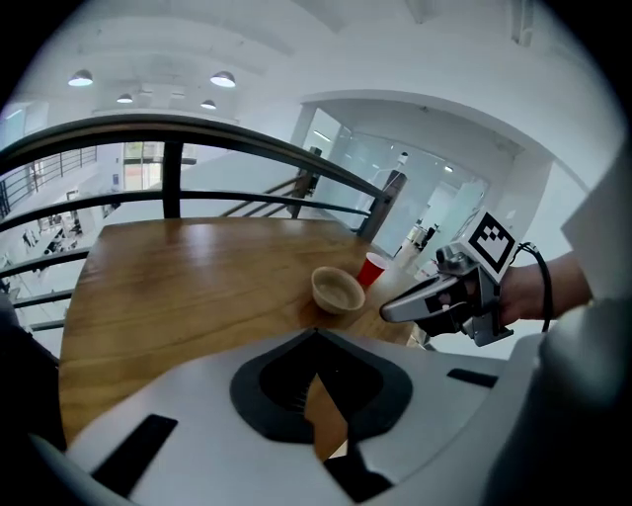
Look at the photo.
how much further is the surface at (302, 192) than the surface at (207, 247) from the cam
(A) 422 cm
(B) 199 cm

(B)

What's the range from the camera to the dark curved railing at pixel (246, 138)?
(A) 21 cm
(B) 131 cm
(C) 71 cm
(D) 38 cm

(D)

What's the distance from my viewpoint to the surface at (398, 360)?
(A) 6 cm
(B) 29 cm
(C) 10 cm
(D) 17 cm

(A)

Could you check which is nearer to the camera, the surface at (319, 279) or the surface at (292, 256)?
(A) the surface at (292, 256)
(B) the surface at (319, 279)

(B)

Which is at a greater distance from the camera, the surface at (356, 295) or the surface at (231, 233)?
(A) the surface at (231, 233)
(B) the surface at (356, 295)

(A)

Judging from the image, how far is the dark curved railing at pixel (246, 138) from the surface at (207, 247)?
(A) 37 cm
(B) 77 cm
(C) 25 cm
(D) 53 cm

(A)

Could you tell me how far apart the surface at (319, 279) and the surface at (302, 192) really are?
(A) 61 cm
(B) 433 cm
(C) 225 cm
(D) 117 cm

(C)

